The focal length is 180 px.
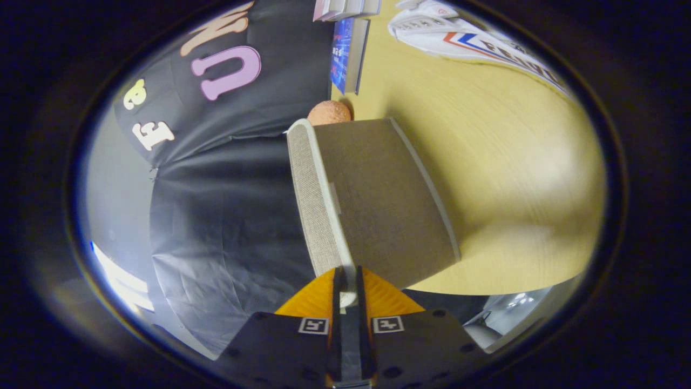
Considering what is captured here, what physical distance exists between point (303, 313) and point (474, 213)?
0.202 metres

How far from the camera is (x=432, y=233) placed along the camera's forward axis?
19.0 centimetres

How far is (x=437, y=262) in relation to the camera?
0.179m

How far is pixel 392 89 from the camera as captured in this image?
0.237 meters

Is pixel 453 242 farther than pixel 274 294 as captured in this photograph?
No

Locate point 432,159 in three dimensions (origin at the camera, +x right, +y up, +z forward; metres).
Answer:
(0.113, 0.066, 0.218)

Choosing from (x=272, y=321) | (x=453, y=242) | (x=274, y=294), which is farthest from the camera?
(x=274, y=294)

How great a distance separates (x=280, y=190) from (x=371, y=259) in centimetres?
65.0

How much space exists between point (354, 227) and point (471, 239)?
148mm

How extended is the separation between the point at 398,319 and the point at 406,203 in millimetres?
149

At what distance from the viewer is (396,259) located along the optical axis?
16.7 cm

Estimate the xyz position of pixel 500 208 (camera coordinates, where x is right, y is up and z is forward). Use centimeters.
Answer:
(15.3, -0.8, 13.1)

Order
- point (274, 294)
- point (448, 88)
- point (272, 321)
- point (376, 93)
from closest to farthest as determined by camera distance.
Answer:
point (272, 321)
point (448, 88)
point (376, 93)
point (274, 294)

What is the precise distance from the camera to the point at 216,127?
0.628 m

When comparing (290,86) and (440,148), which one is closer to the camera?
(440,148)

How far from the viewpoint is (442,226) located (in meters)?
0.198

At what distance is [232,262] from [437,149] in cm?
76.5

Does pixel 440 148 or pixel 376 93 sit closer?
pixel 440 148

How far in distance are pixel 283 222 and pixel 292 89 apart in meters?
0.674

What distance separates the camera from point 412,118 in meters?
0.226

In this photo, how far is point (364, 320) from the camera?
7.1 centimetres

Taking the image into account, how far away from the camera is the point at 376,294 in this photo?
9.9cm

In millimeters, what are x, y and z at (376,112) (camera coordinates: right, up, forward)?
(55, 209, 316)
